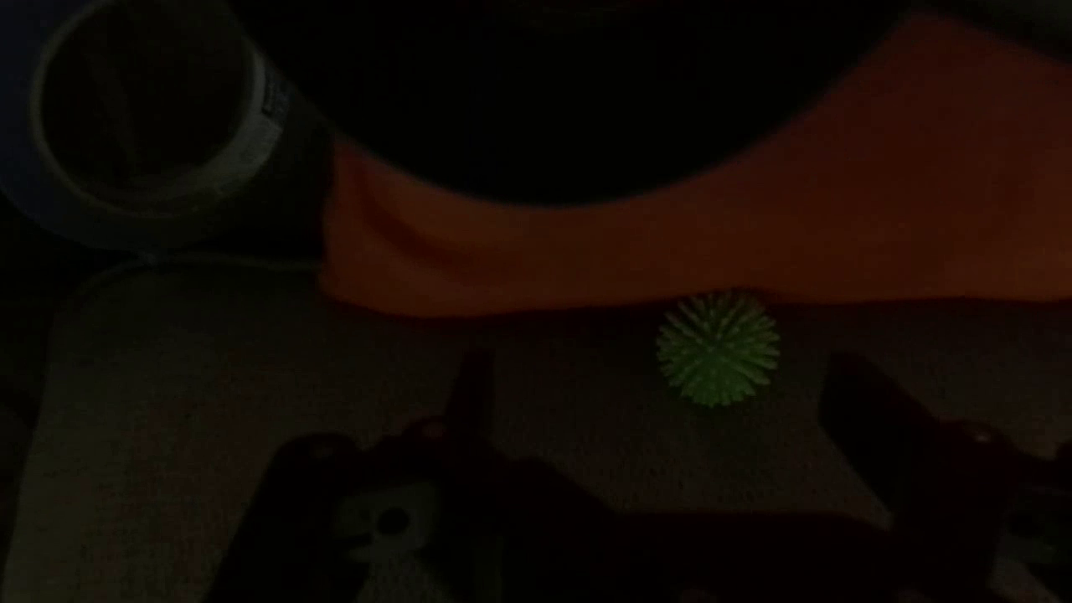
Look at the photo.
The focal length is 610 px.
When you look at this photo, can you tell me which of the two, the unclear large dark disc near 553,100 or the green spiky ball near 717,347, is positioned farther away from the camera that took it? The green spiky ball, it's more distant.
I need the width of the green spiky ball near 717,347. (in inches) About 1.5in across.
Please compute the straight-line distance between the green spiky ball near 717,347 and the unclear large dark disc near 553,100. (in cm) Around 12.5cm, point to point.
